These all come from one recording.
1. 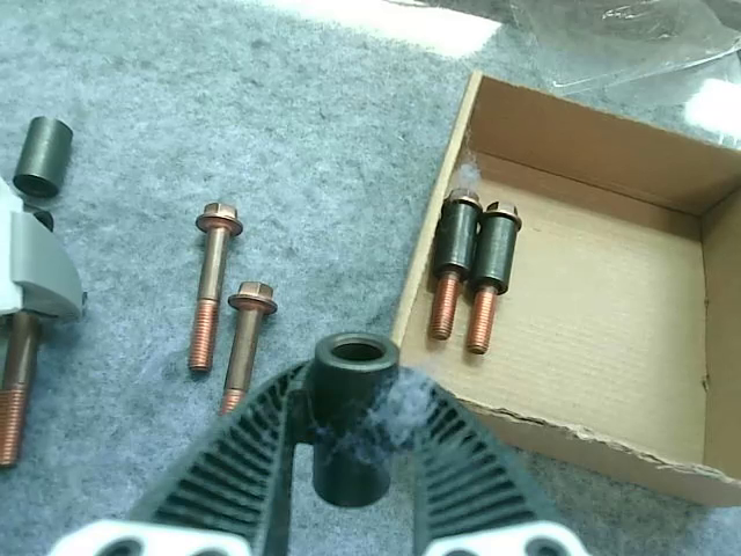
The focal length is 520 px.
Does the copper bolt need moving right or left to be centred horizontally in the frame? Right
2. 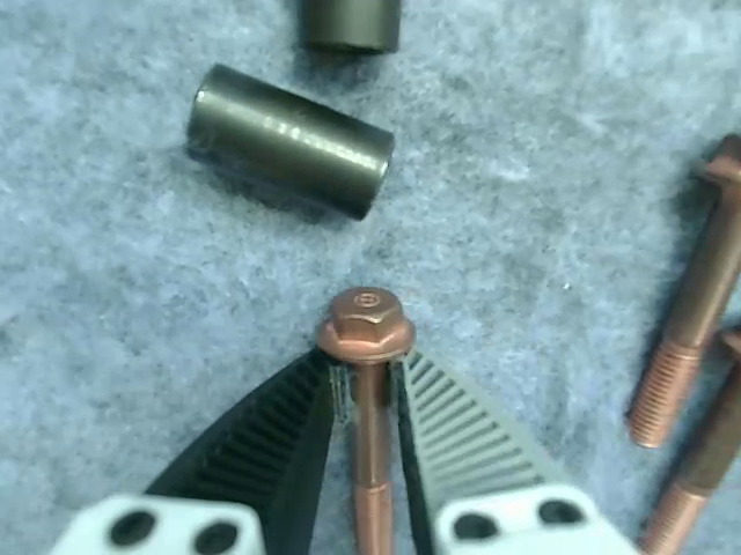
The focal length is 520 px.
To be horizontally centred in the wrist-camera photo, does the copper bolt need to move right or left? Left
